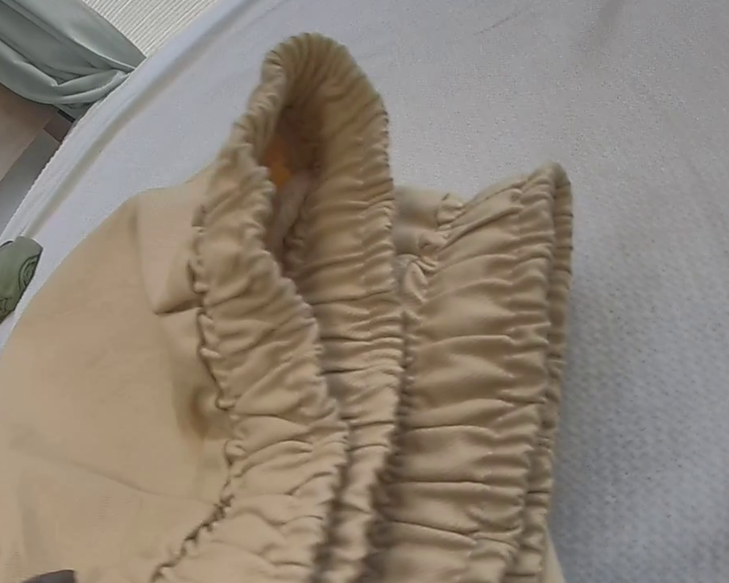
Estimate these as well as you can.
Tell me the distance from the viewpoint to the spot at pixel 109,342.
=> 5.2 inches
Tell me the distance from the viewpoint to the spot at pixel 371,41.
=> 8.7 inches
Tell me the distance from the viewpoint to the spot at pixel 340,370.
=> 3.1 inches
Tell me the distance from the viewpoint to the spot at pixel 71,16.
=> 35.3 inches
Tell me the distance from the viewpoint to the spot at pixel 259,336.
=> 2.9 inches
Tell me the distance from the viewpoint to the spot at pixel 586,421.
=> 2.9 inches
